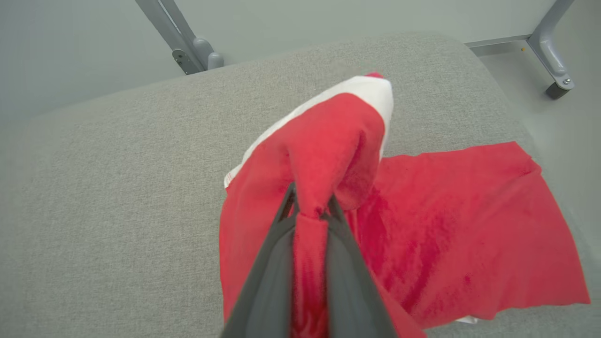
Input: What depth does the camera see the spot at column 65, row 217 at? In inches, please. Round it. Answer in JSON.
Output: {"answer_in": 10}
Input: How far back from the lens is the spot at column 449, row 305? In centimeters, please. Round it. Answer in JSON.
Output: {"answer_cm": 16}
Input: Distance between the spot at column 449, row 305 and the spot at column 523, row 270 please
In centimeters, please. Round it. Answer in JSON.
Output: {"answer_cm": 7}
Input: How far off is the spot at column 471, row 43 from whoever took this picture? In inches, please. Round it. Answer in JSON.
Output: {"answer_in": 26}
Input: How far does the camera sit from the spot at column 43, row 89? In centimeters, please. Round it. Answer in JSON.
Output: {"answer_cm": 64}
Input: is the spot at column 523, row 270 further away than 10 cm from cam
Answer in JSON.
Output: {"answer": true}
